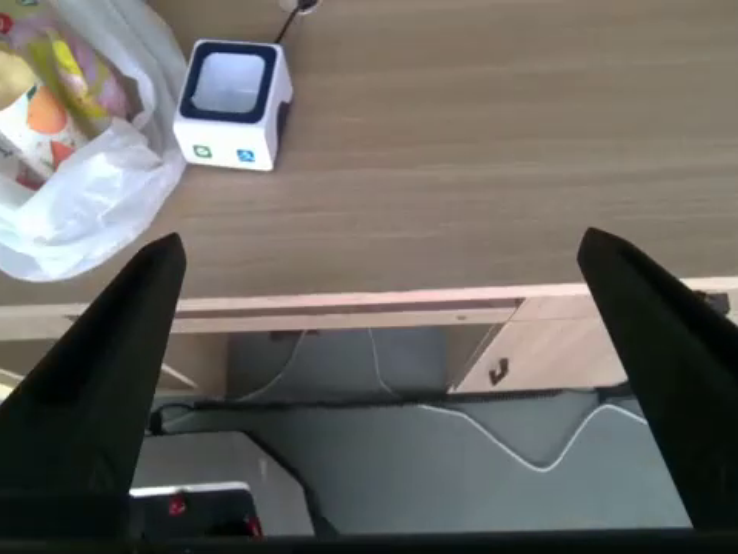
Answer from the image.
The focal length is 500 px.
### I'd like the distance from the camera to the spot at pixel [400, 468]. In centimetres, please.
Estimated at 104.7 cm.

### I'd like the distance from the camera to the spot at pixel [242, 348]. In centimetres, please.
Estimated at 115.2 cm.

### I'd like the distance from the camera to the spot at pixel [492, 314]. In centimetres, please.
Estimated at 56.1 cm.

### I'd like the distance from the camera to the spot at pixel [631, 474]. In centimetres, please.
Estimated at 104.8 cm.

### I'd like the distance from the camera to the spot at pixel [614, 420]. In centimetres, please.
Estimated at 109.3 cm.

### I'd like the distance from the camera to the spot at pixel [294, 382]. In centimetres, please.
Estimated at 112.0 cm.

